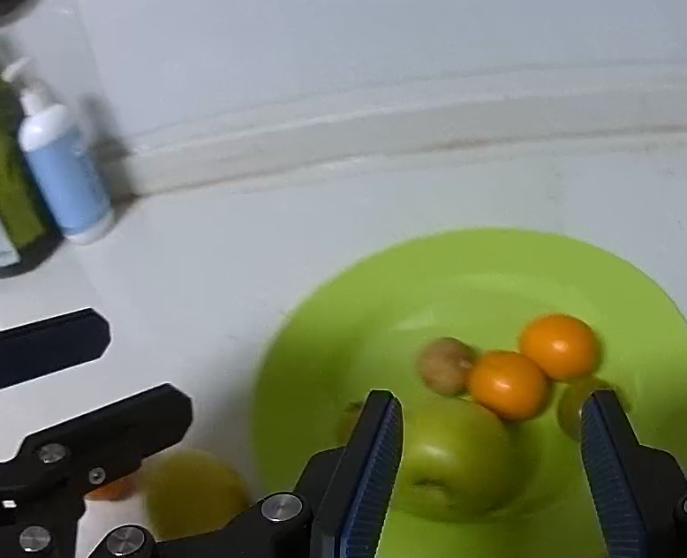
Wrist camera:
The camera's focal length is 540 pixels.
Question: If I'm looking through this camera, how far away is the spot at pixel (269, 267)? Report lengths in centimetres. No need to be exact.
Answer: The camera is 39 cm from the spot at pixel (269, 267).

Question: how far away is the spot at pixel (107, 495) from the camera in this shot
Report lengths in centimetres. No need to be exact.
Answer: Looks like 26 cm.

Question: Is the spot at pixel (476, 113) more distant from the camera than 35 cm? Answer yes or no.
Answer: yes

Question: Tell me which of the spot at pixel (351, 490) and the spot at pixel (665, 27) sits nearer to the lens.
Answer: Should be the spot at pixel (351, 490).

